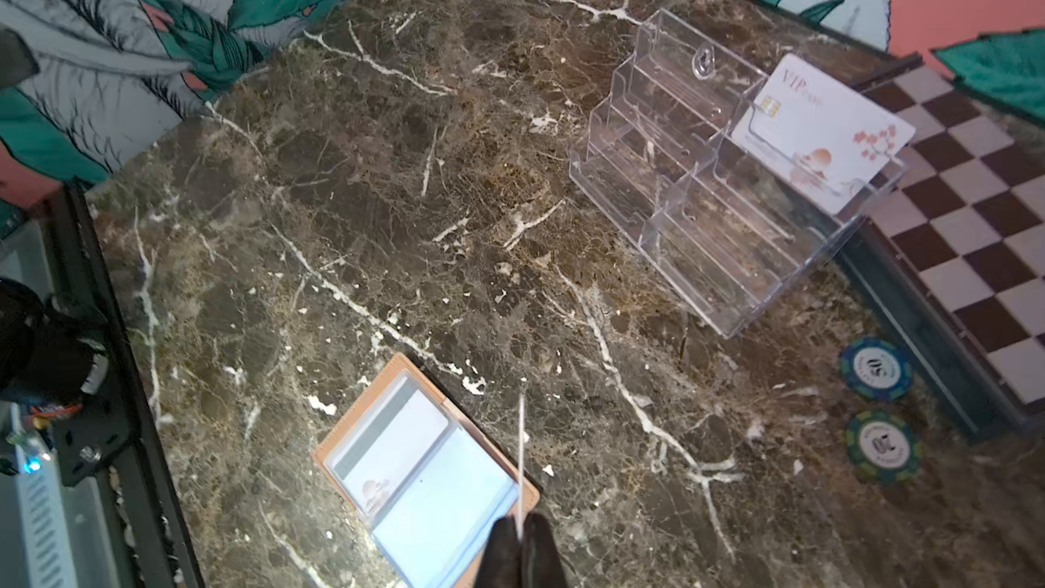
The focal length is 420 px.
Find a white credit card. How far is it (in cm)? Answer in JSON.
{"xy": [390, 451], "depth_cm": 32.9}
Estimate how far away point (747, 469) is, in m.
0.282
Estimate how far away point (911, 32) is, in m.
0.387
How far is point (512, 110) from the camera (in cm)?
45.3
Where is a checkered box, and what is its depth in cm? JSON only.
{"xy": [992, 247], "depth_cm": 26.7}
